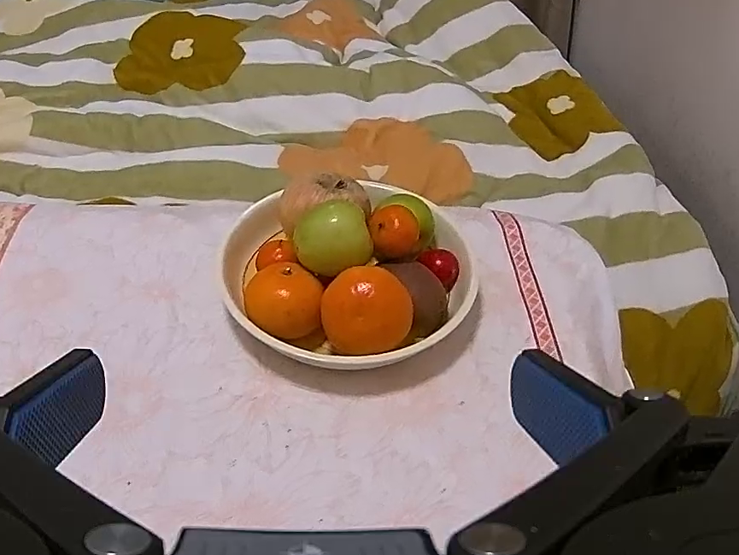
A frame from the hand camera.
The green apple near column 333, row 239 has a width of 5.3 cm.
Comparing the reddish apple near column 442, row 262 with the striped flowered quilt near column 428, row 85, the nearer to the camera is the reddish apple.
From the striped flowered quilt near column 428, row 85 to the fruit bowl near column 257, row 224 it is 61.0 cm.
From the viewpoint of this photo, the fruit bowl near column 257, row 224 is 52.7 cm away.
